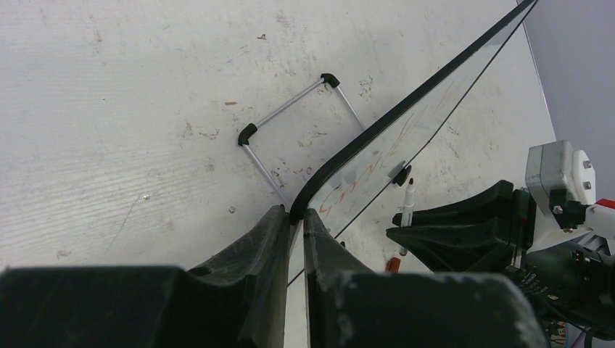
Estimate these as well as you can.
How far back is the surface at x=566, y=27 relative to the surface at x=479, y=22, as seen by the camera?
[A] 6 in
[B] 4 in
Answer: [B] 4 in
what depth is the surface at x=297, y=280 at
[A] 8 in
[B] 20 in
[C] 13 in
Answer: [C] 13 in
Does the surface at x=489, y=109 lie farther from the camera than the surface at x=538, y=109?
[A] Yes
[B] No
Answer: [B] No
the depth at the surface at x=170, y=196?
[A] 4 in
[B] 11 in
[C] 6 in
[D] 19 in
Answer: [B] 11 in
